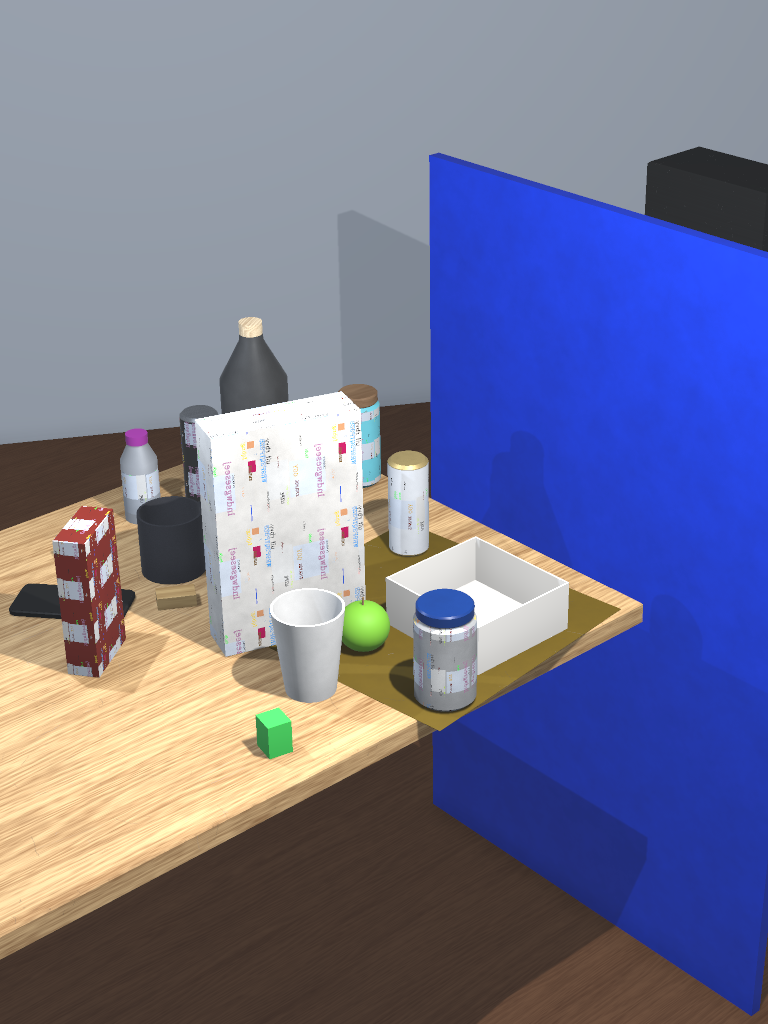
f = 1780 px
does the block at pixel column 176, row 597 sit further than 2.9m away from the lens
Answer:
No.
I need to know if the bin at pixel column 491, row 594 is closer than 5m to the camera.
Answer:
Yes.
How far is the box at pixel column 89, row 590 from where the picture was taken? In metres, please.
Answer:
Around 2.05m.
Determine whether the spot at pixel column 467, row 867 is positioned at a distance of less than 4m from the camera.
Answer:
Yes.
I want to know how far the bin at pixel column 491, row 594 is from the spot at pixel column 515, row 523. In metres, please.
Answer:
Around 0.63m.
Work out how far the spot at pixel column 252, row 616 is from the camera's viewpoint. In metres, please.
Answer:
Around 2.13m.
